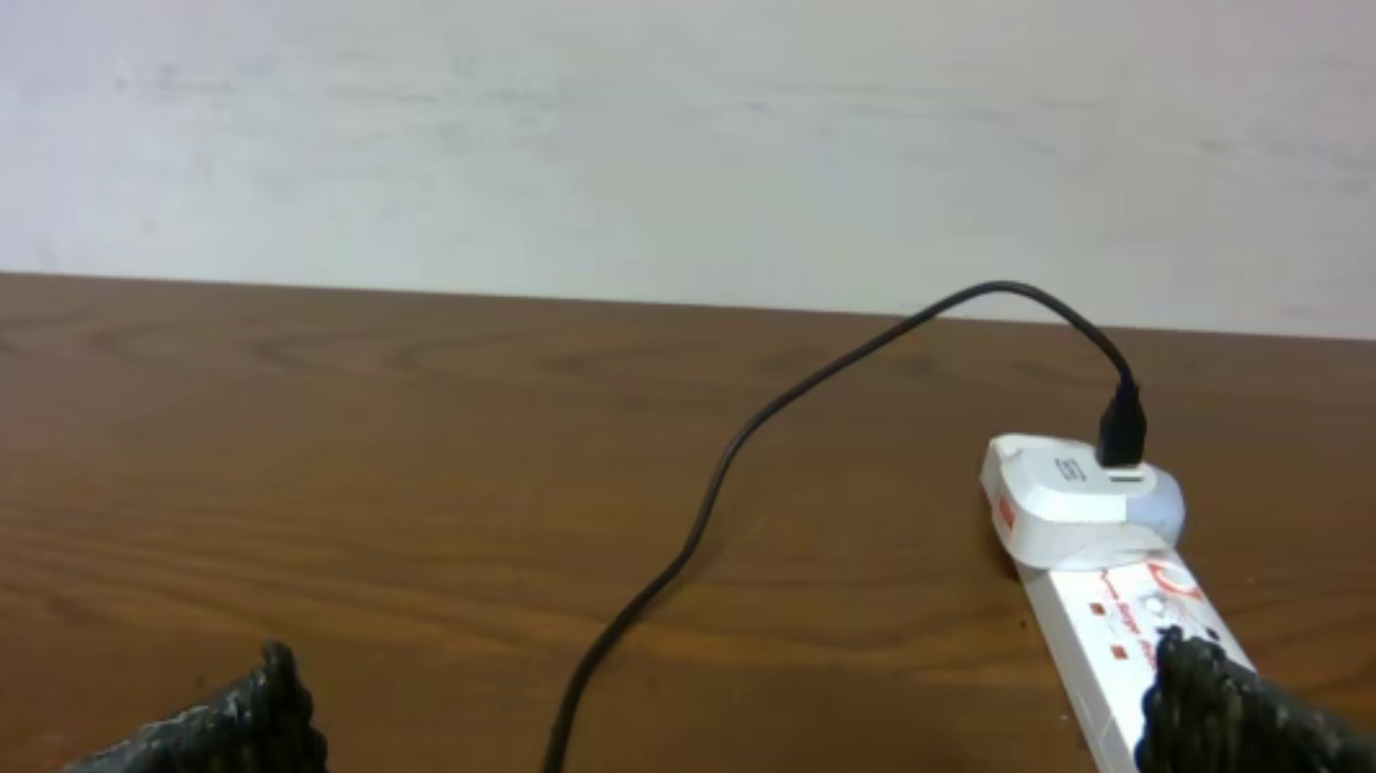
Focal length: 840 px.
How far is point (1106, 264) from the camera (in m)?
0.591
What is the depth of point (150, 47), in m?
0.547
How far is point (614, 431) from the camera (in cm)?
45.9
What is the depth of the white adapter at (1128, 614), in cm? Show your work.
True size ~ 6.4 cm
Edges: (1049, 648), (1198, 585)
Size in pixels = sqrt((1198 - 1049)**2 + (648 - 585)**2) = 162 px
Depth = focal length * true size / size in pixels = 840 * 6.4 / 162 = 33.2 cm
